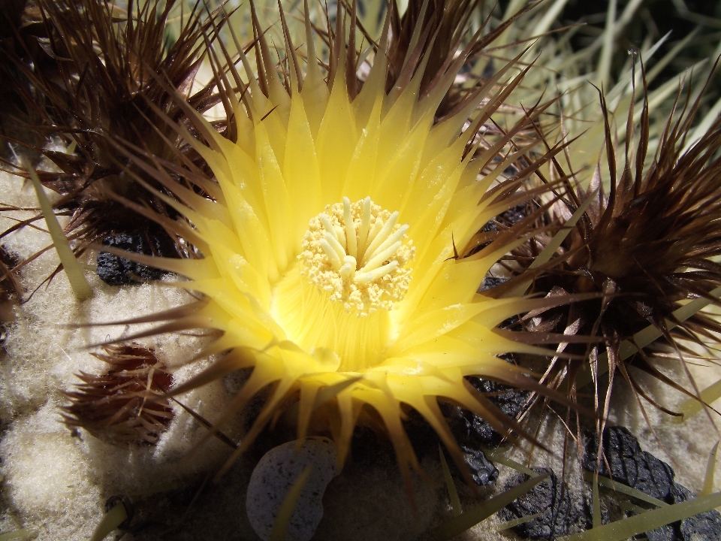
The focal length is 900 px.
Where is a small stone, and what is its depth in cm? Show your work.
Pixel: (629, 463)
Edges: (588, 438), (671, 488)
Apparent size = √((671 − 588)² + (488 − 438)²) = 97 px
Physical size ≈ 1.1 cm
Distance = focal length × physical size / apparent size = 900 × 1.1 / 97 = 10.2 cm
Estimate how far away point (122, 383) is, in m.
0.09
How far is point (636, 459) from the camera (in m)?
0.10
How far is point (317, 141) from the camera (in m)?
0.11
